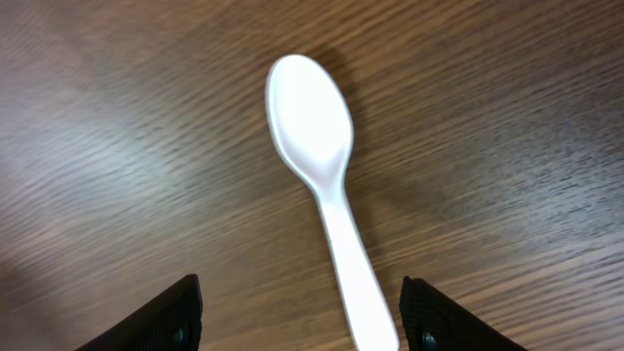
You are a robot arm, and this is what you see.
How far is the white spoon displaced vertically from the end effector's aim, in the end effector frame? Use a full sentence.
Relative to where the jaws point in the wrist view, the white spoon is 0.035m up.

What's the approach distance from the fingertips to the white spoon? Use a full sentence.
The forward offset of the white spoon from the gripper's fingertips along the gripper's axis is 0.056m.

